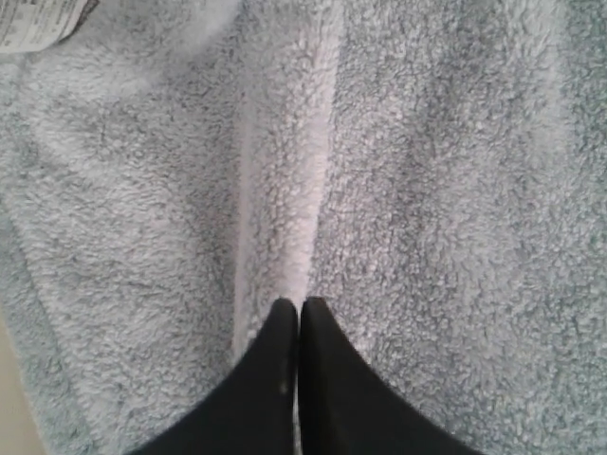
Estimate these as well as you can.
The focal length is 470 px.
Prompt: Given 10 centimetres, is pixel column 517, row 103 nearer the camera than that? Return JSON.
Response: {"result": false}

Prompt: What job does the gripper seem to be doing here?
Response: Probably handling or folding a cloth.

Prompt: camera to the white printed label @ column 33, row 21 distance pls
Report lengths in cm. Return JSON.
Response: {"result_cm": 18.5}

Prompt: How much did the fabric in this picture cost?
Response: The photo can't show what the fabric cost, so I can't tell.

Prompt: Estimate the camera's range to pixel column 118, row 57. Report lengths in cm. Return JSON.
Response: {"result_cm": 18.1}

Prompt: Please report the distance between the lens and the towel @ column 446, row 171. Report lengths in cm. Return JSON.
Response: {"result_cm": 16.1}

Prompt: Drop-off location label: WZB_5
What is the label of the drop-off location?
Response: The drop-off location label is WZB_5.

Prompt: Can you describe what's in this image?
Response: A fluffy grey towel with a raised fold fills most of the view, with dark gripper fingers at the bottom and part of a white object with printing in the top left corner.

